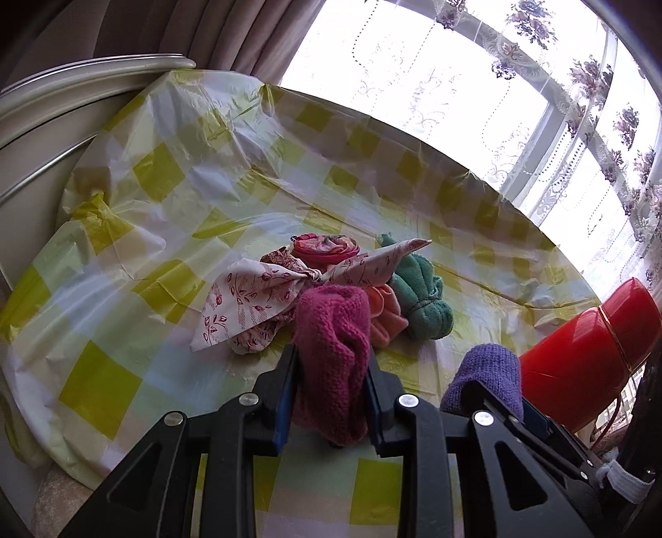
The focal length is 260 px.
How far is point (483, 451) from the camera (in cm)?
4.8
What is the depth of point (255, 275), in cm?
18.1
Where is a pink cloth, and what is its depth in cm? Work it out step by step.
Position in the image: (332, 337)
Edges: (301, 365), (367, 365)
Size in pixels = 367 - 301 = 66 px
True size ≈ 2.6 cm
Distance from the camera = focal length × true size / size in pixels = 260 × 2.6 / 66 = 10.2 cm
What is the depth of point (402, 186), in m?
0.464
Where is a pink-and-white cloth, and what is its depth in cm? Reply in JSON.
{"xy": [251, 292], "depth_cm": 18.5}
